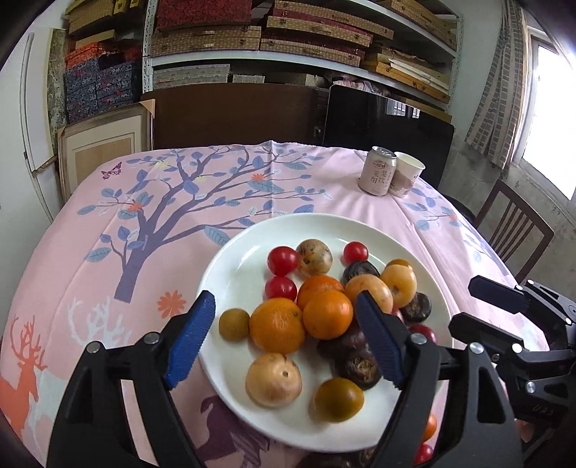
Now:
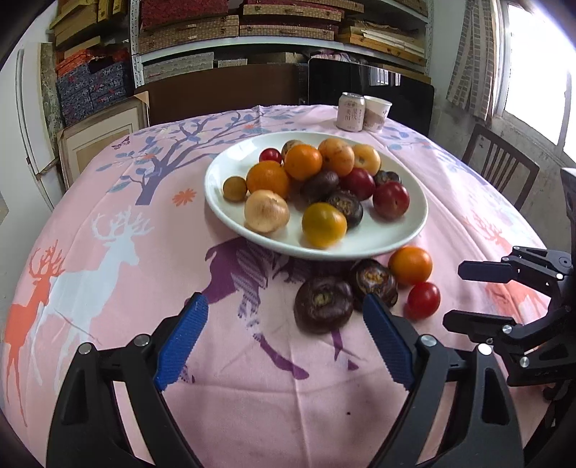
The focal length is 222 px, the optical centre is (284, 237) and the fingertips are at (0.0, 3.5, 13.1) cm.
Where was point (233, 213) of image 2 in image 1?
[231, 362]
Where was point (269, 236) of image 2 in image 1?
[274, 413]
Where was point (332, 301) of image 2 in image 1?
out of view
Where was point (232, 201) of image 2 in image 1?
[230, 340]
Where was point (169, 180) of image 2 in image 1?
[154, 264]
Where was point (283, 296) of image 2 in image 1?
[284, 459]
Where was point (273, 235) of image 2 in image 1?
[279, 410]
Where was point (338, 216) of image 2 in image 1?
[355, 395]
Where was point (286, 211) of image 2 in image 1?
[298, 384]
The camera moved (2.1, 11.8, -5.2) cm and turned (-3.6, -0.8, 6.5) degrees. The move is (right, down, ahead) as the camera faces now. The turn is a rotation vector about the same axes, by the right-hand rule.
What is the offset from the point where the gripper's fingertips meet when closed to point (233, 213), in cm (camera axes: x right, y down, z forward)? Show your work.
Match in image 1: (231, 362)
Lens distortion: too large to triangulate
Depth by eye ≈ 21.6 cm
Right of the camera = (x - centre x) * depth / focal length = (233 - 284) * 21.6 / 222 = -5.0 cm
Down from the camera = (y - centre y) * depth / focal length = (213 - 237) * 21.6 / 222 = -2.3 cm
Offset = (right, down, depth) - fingertips = (-5.0, -2.3, 21.6) - (0.0, 3.5, 13.1) = (-5.0, -5.8, 8.5) cm
Between the fingers? no
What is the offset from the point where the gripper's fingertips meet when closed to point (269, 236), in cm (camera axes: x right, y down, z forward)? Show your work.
Match in image 1: (274, 413)
Lens distortion: too large to triangulate
Depth by eye ≈ 19.6 cm
Right of the camera = (x - centre x) * depth / focal length = (269 - 284) * 19.6 / 222 = -1.3 cm
Down from the camera = (y - centre y) * depth / focal length = (236 - 237) * 19.6 / 222 = -0.1 cm
Offset = (right, down, depth) - fingertips = (-1.3, -0.1, 19.6) - (0.0, 3.5, 13.1) = (-1.3, -3.6, 6.5) cm
Between the fingers? no
